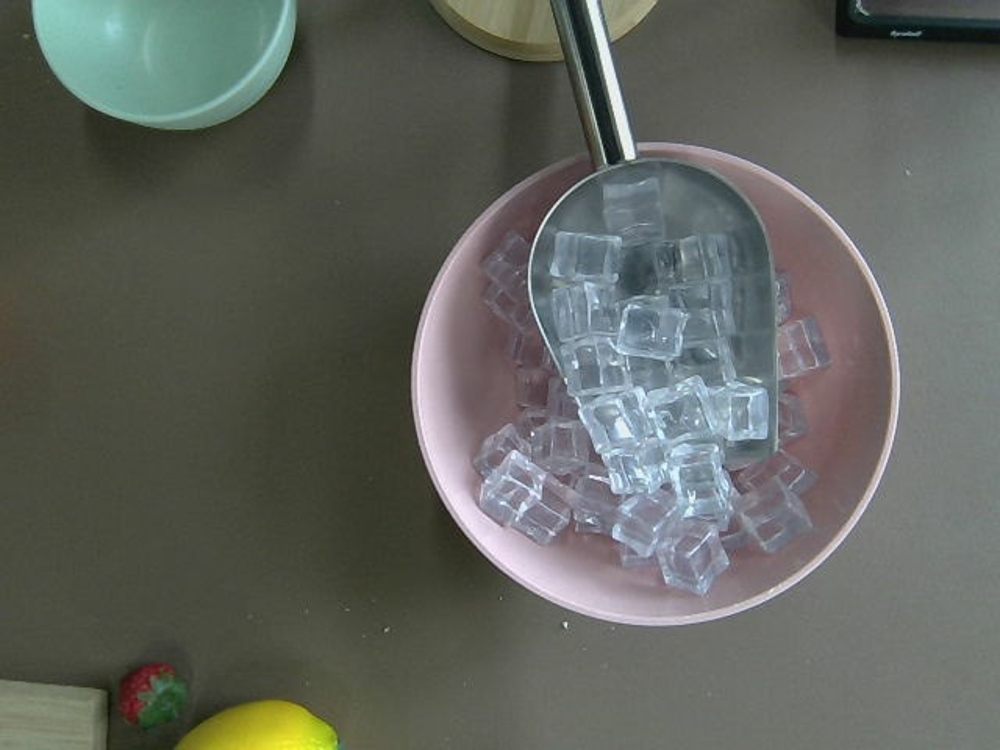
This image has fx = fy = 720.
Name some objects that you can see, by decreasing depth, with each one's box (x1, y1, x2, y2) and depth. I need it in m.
- light green bowl: [33, 0, 297, 130], 0.410 m
- wooden block: [0, 680, 108, 750], 0.395 m
- red strawberry: [119, 662, 188, 728], 0.380 m
- pink bowl: [412, 144, 900, 625], 0.350 m
- clear ice cube: [473, 423, 530, 477], 0.343 m
- clear ice cube: [777, 317, 831, 380], 0.337 m
- clear ice cube: [530, 419, 591, 475], 0.335 m
- clear ice cube: [611, 489, 678, 556], 0.315 m
- clear ice cube: [552, 281, 619, 342], 0.311 m
- clear ice cube: [550, 231, 622, 283], 0.310 m
- clear ice cube: [561, 336, 631, 397], 0.310 m
- clear ice cube: [580, 388, 655, 453], 0.309 m
- clear ice cube: [655, 519, 730, 595], 0.308 m
- clear ice cube: [736, 480, 812, 553], 0.308 m
- clear ice cube: [616, 295, 688, 361], 0.307 m
- clear ice cube: [603, 178, 666, 244], 0.306 m
- clear ice cube: [647, 377, 714, 445], 0.304 m
- clear ice cube: [711, 381, 769, 441], 0.301 m
- metal ice scoop: [530, 0, 778, 467], 0.297 m

